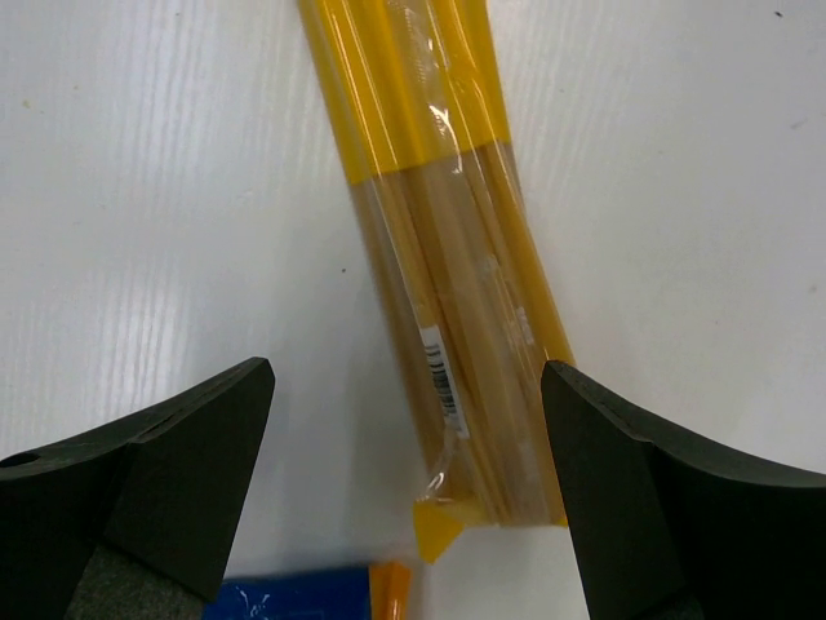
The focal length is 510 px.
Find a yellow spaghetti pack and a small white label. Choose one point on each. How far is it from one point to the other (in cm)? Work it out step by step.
Yellow spaghetti pack: at (405, 67), depth ≈ 15.7 cm
Small white label: at (431, 336), depth ≈ 16.0 cm
Gap in the image plane ≈ 8.4 cm
Depth gap = 16.0 - 15.7 = 0.3 cm
Distance = sqrt(gap in the image plane^2 + depth gap^2) = sqrt(8.4^2 + 0.3^2) = 8.4 cm
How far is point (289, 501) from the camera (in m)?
0.209
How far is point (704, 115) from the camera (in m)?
0.183
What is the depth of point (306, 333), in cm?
19.4
